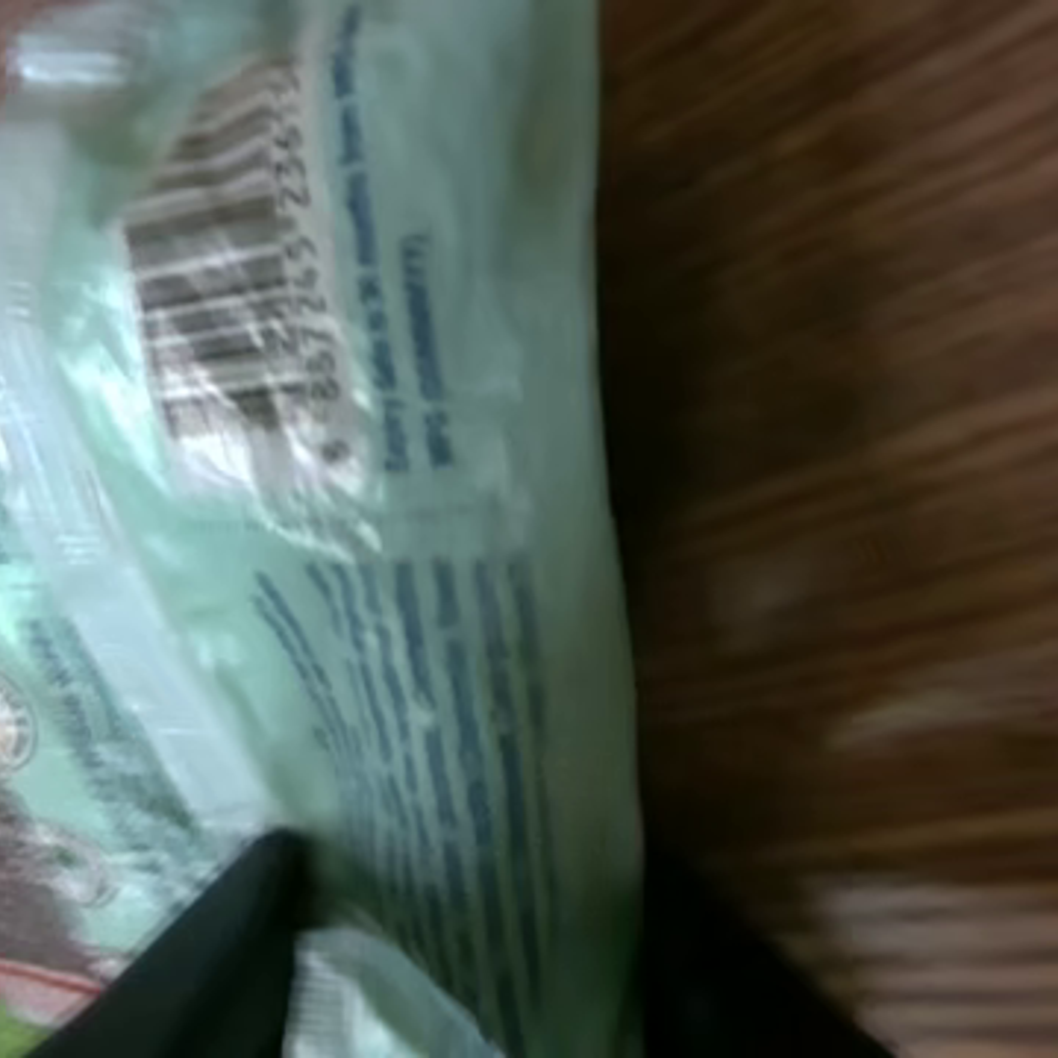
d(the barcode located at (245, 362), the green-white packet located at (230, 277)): 0.006 m
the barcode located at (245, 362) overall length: 0.027 m
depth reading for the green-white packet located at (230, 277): 0.065 m
